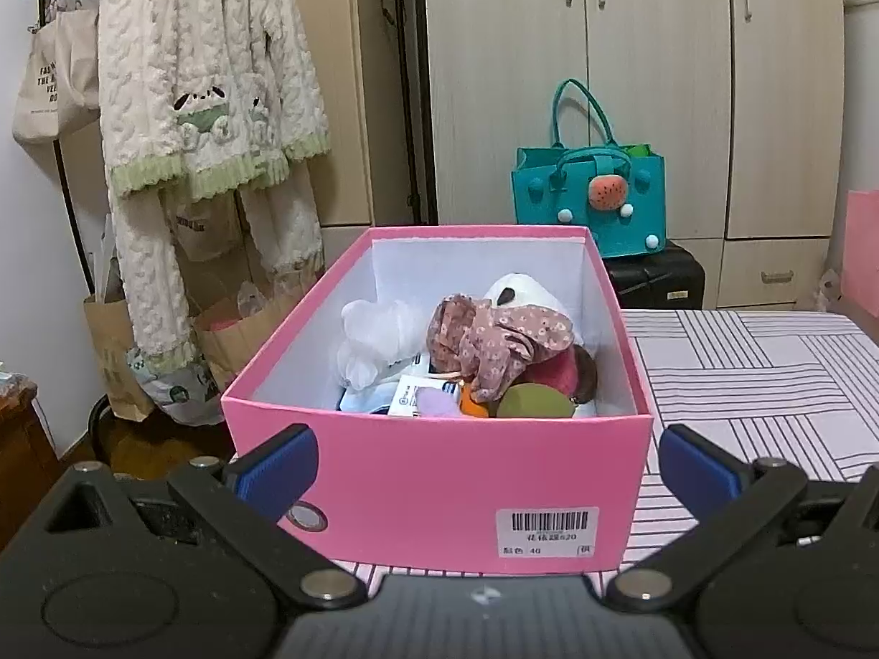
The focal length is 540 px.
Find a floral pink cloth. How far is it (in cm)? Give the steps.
Location: (483, 342)
Edges: (427, 343), (547, 359)
Span in pixels = √((547 − 427)² + (359 − 343)²) = 121 px
Physical span ≈ 8.3 cm
Distance from the camera = focal length × physical span ÷ span in pixels = 540 × 8.3 ÷ 121 = 37.0 cm
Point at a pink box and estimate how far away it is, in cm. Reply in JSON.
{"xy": [431, 494], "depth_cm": 23.5}
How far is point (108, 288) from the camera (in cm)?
109.2
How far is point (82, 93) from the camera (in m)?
0.84
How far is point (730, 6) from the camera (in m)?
0.97
